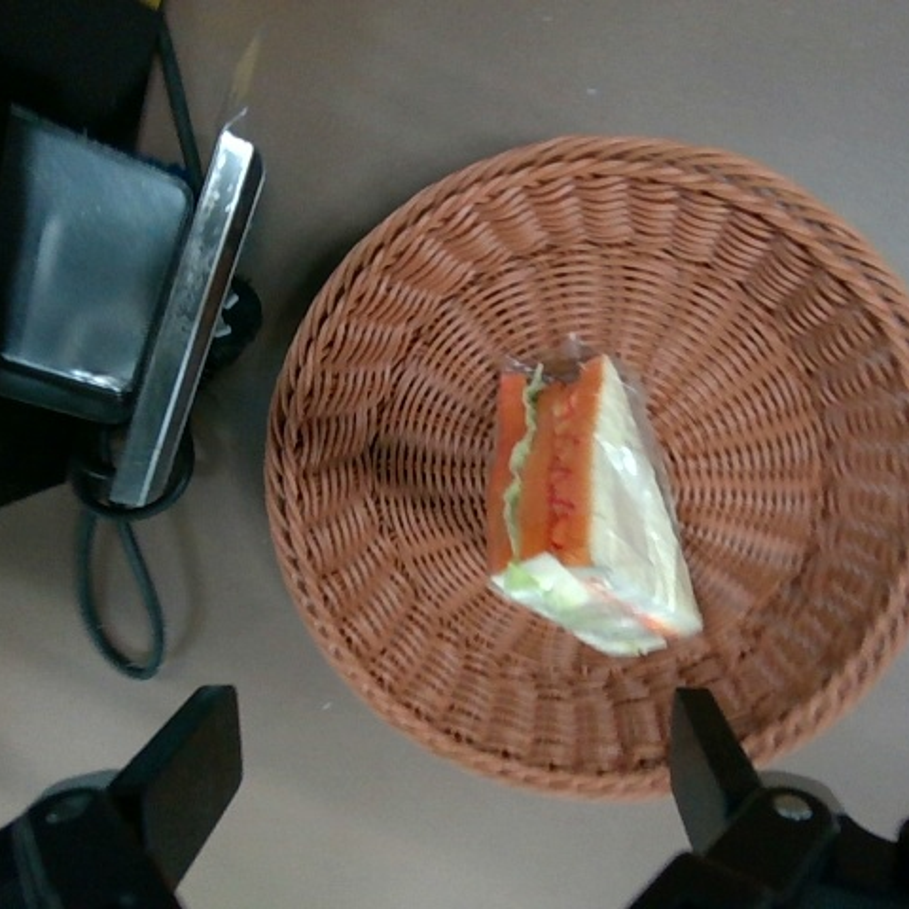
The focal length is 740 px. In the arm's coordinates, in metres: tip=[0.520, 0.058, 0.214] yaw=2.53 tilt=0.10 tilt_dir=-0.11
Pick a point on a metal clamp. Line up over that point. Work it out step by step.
Metal clamp: pixel (190, 324)
Spot straight below the gripper: (500, 567)
Gap right in the picture ≈ -0.125 m
Gap up in the picture ≈ 0.080 m
Picture right, in the arm's axes = (cos(yaw), sin(yaw)) = (cos(2.53), sin(2.53)) = (-0.819, 0.574)
Picture up, in the arm's axes = (-sin(yaw), cos(yaw)) = (-0.574, -0.819)
Move = gap right * picture right + gap up * picture up = -0.125 * (-0.819, 0.574) + 0.080 * (-0.574, -0.819) = (0.056, -0.137) m
New position = tip + move = (0.520, 0.058) + (0.056, -0.137) = (0.576, -0.079) m
Distance to move = sqrt(0.056^2 + (-0.137)^2) = 0.148 m
Lined up already (within 0.02 m)? 0.148 >= 0.02, so no
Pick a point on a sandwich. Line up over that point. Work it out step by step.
Sandwich: pixel (576, 504)
Spot straight below the gripper: (500, 567)
Gap right in the picture ≈ 0.025 m
Gap up in the picture ≈ 0.019 m
Picture right, in the arm's axes = (cos(yaw), sin(yaw)) = (cos(2.53), sin(2.53)) = (-0.819, 0.574)
Picture up, in the arm's axes = (-sin(yaw), cos(yaw)) = (-0.574, -0.819)
Move = gap right * picture right + gap up * picture up = 0.025 * (-0.819, 0.574) + 0.019 * (-0.574, -0.819) = (-0.031, -0.001) m
New position = tip + move = (0.520, 0.058) + (-0.031, -0.001) = (0.489, 0.057) m
Distance to move = sqrt((-0.031)^2 + (-0.001)^2) = 0.031 m
Lined up already (within 0.02 m)? 0.031 >= 0.02, so no
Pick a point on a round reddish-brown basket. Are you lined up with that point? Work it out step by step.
Round reddish-brown basket: pixel (815, 343)
Spot straight below the gripper: (500, 567)
Gap right in the picture ≈ 0.129 m
Gap up in the picture ≈ 0.069 m
Picture right, in the arm's axes = (cos(yaw), sin(yaw)) = (cos(2.53), sin(2.53)) = (-0.819, 0.574)
Picture up, in the arm's axes = (-sin(yaw), cos(yaw)) = (-0.574, -0.819)
Move = gap right * picture right + gap up * picture up = 0.129 * (-0.819, 0.574) + 0.069 * (-0.574, -0.819) = (-0.145, 0.018) m
New position = tip + move = (0.520, 0.058) + (-0.145, 0.018) = (0.375, 0.076) m
Distance to move = sqrt((-0.145)^2 + 0.018^2) = 0.146 m
Lined up (within 0.02 m)? 0.146 >= 0.02, so no
